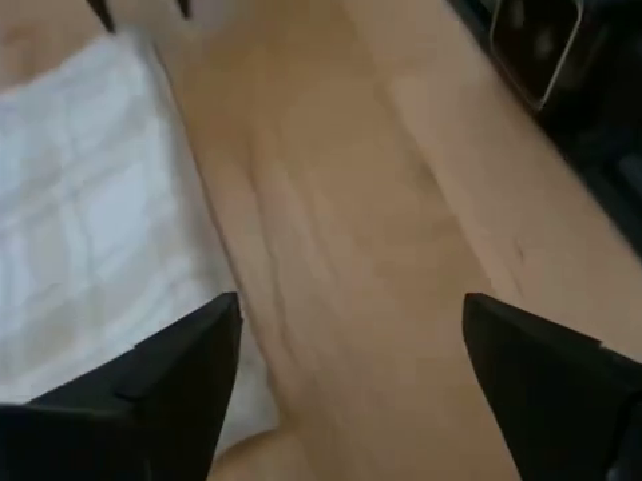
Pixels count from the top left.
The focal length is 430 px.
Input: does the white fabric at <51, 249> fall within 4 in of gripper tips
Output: Nope.
